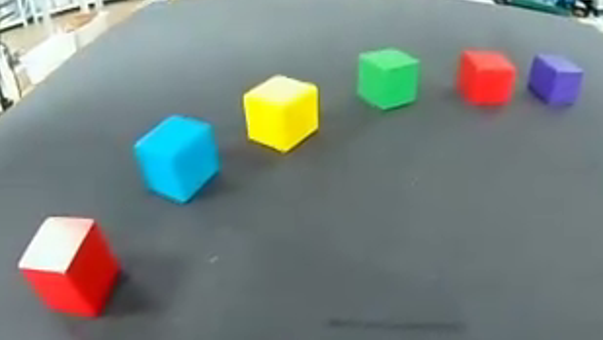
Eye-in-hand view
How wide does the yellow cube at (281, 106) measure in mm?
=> 42 millimetres
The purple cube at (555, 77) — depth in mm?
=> 265 millimetres
